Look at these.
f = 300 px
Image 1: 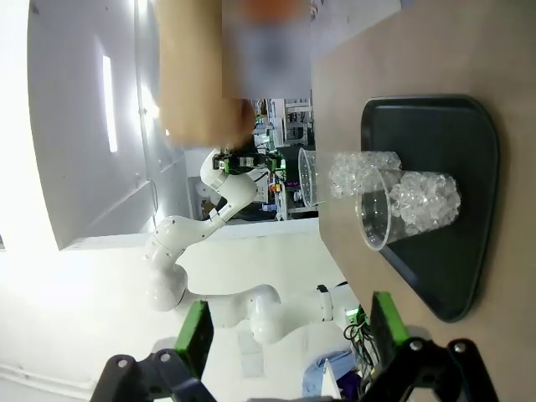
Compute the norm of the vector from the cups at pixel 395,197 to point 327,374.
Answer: 3.6ft
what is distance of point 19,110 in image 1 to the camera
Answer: 4.8ft
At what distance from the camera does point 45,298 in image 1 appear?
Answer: 5.9ft
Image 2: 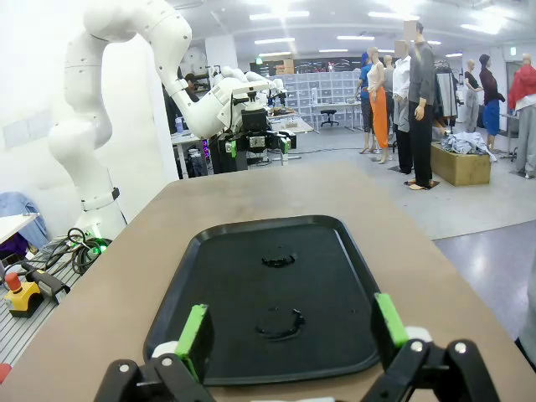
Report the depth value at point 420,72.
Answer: 8.2ft
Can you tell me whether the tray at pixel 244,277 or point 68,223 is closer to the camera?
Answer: the tray at pixel 244,277
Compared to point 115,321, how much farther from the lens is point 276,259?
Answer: 0.3ft
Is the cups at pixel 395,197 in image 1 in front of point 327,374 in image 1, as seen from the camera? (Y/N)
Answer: Y
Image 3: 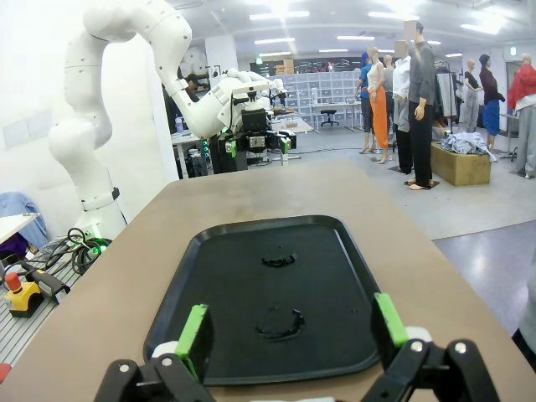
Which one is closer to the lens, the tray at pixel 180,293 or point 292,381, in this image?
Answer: point 292,381
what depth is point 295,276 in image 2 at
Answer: 1.3ft
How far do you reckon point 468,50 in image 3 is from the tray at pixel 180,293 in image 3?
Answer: 25.1ft
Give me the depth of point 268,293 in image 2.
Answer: 1.2ft
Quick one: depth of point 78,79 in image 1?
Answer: 6.7ft
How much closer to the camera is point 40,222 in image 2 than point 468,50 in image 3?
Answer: 10.5ft
